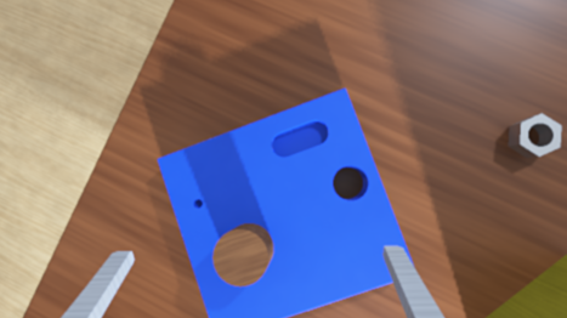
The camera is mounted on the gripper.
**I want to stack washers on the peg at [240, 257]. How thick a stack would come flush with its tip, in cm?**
2 centimeters.

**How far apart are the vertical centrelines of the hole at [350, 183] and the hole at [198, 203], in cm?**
8 centimeters.

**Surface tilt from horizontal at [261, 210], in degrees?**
0 deg.

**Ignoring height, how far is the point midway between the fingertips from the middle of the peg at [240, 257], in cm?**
2 centimeters.

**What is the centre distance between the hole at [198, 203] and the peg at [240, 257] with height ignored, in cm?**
4 centimeters.

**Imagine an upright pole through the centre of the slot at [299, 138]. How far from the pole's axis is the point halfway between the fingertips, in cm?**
5 centimeters.

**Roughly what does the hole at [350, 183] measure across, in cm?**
2 centimeters.

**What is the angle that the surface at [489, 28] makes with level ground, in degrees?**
0 deg.

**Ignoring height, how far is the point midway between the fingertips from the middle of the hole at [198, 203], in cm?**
4 centimeters.

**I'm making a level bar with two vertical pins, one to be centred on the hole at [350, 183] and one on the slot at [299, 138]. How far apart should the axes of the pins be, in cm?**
3 centimeters.

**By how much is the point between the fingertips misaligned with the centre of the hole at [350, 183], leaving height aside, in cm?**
4 centimeters.

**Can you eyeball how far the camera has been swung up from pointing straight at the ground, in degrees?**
6 deg.

